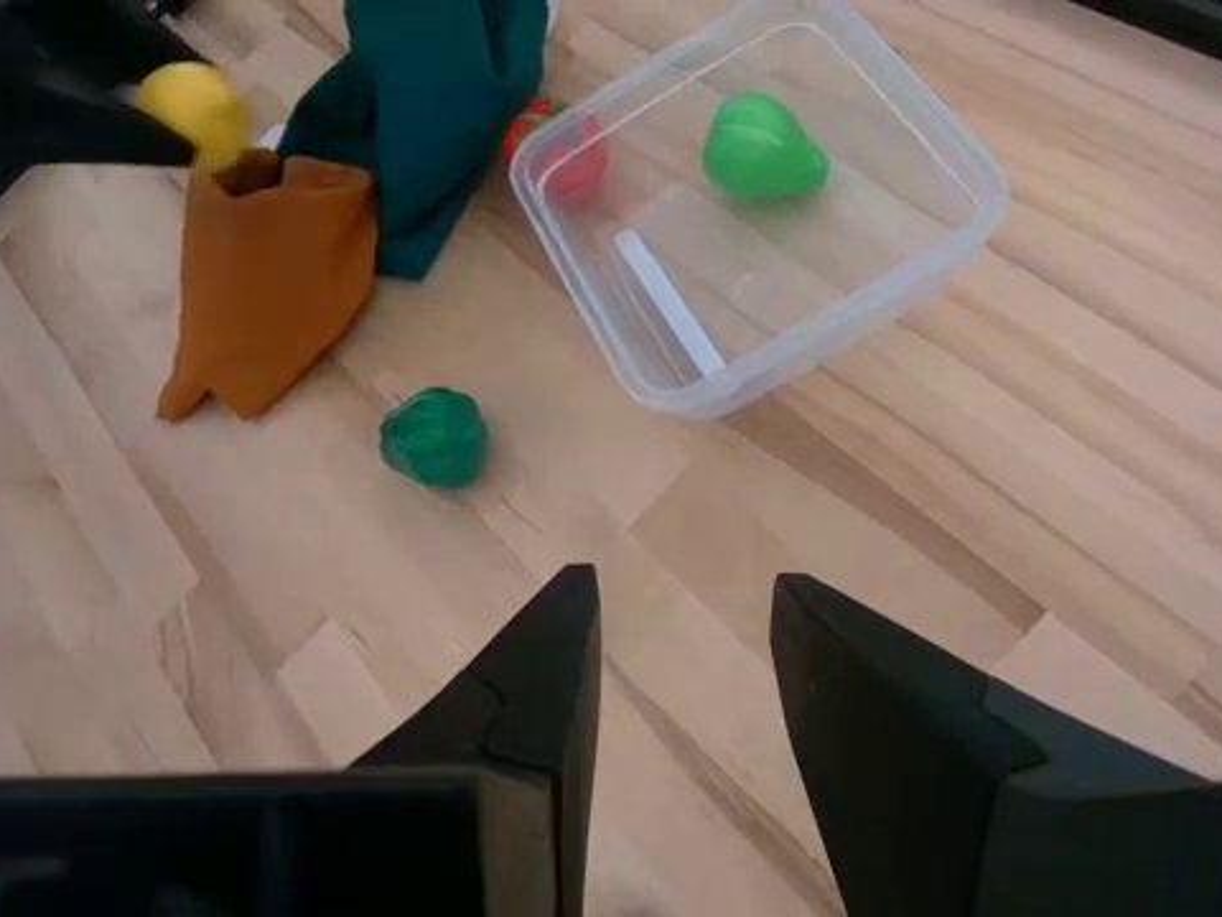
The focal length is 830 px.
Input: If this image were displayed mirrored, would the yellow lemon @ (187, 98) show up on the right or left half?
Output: Right
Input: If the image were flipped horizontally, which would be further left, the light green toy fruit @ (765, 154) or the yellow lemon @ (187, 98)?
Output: The light green toy fruit
